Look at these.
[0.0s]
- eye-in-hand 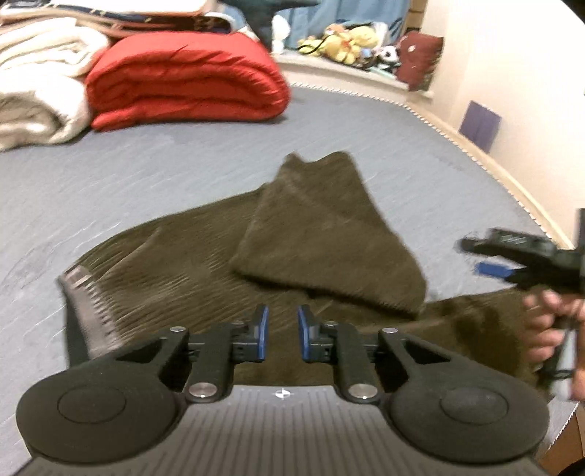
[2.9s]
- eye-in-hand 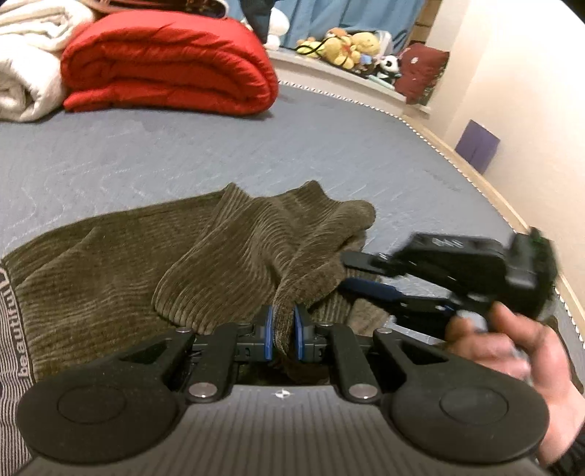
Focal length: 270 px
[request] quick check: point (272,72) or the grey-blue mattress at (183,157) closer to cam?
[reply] the grey-blue mattress at (183,157)
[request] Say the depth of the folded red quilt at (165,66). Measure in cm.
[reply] 47.8 cm
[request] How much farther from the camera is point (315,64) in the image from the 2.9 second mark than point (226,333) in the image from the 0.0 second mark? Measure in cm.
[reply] 91.5 cm
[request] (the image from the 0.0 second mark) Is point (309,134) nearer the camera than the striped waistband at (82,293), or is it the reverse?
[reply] the striped waistband at (82,293)
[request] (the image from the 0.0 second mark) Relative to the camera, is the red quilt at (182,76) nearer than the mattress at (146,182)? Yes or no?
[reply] no
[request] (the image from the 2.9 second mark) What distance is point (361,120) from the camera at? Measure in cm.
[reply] 95.1 cm
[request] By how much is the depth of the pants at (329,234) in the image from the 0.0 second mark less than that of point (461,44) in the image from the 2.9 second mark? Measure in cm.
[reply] 54.9 cm
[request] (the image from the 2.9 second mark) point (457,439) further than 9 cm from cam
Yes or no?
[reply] no
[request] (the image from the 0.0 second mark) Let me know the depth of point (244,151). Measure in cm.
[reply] 58.2 cm
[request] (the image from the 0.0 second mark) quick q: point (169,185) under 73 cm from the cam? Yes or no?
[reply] yes
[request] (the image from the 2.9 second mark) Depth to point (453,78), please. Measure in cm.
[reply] 107.1 cm
